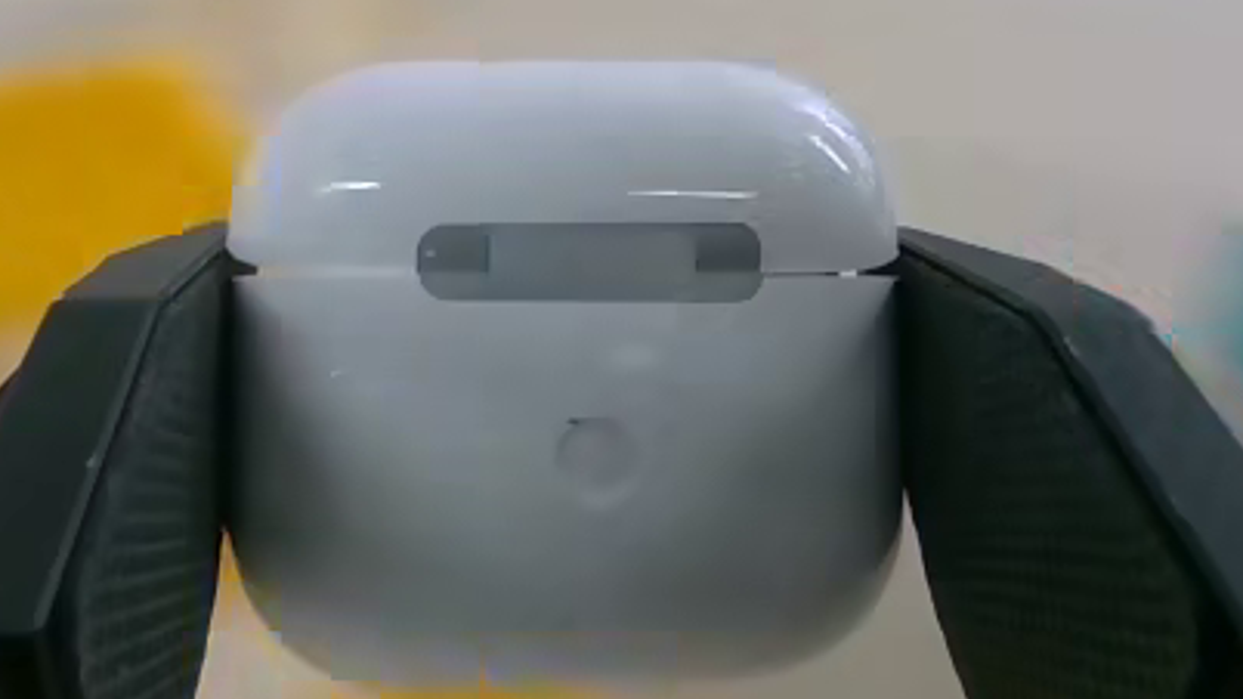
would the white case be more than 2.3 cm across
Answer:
yes
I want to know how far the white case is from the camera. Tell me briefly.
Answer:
8.7 cm, roughly.
